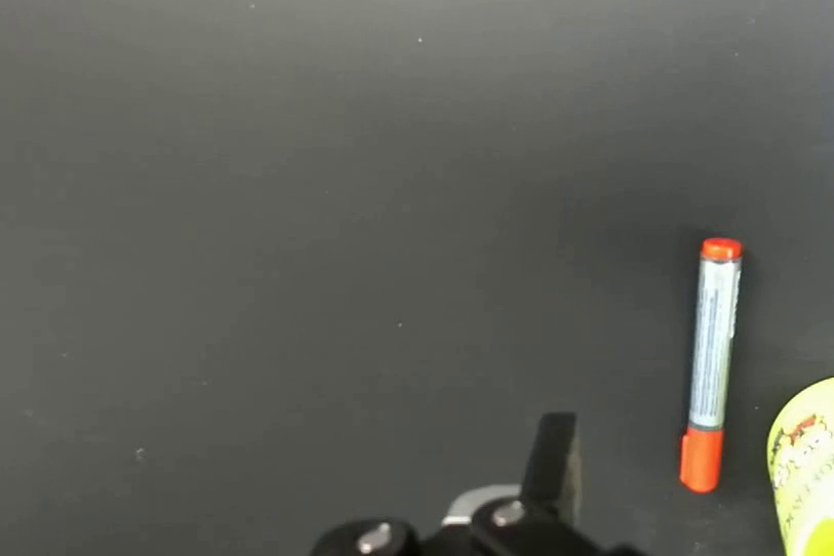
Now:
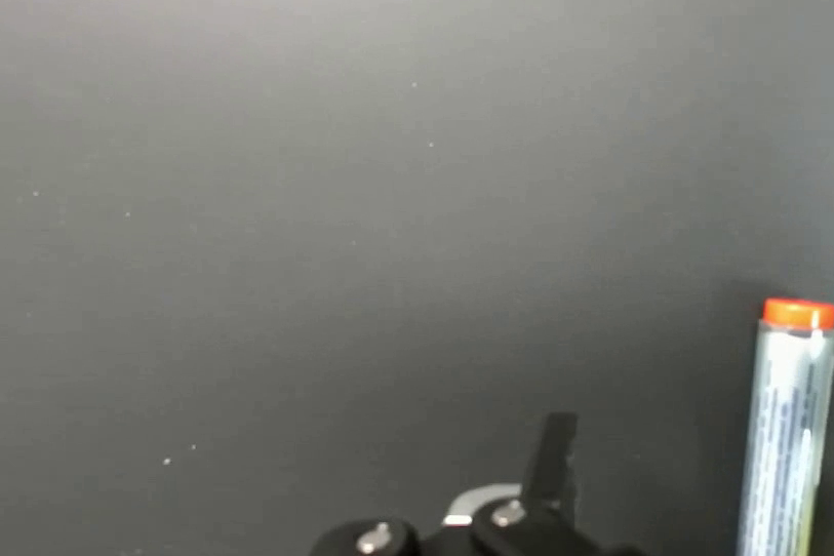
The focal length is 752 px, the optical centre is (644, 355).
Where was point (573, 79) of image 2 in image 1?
[598, 122]
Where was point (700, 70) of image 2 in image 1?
[667, 114]
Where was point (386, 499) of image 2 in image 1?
[510, 344]
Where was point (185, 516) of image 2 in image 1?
[411, 353]
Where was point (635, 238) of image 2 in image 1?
[635, 207]
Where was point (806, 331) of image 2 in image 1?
[724, 261]
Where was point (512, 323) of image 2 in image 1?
[571, 253]
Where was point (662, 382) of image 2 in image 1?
[652, 283]
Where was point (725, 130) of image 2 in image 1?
[683, 146]
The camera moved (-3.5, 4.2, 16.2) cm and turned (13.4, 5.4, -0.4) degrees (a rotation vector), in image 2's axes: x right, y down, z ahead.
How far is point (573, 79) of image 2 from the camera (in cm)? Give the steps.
Match in image 1: (598, 122)
Lens distortion: small
Corrected for the turn = (598, 122) rotated by (-13.4, -5.4, 0.4) degrees = (530, 303)
Parallax in y = 303 - 79 = 224 px
Pixels from centre = 303 - 355 = -52 px
Depth = (focal length * move down - pixels from centre * move ahead) / parallax = (752 * 4.2 - (-52) * 16.2) / 224 = (3158.4 - (-842.4)) / 224 = 4000.8 / 224 = 17.9 cm
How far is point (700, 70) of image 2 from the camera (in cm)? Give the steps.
Match in image 1: (667, 114)
Lens distortion: small
Corrected for the turn = (667, 114) rotated by (-13.4, -5.4, 0.4) degrees = (597, 297)
Parallax in y = 297 - 70 = 227 px
Pixels from centre = 297 - 355 = -58 px
Depth = (focal length * move down - pixels from centre * move ahead) / parallax = (752 * 4.2 - (-58) * 16.2) / 227 = (3158.4 - (-939.6)) / 227 = 4098 / 227 = 18.1 cm
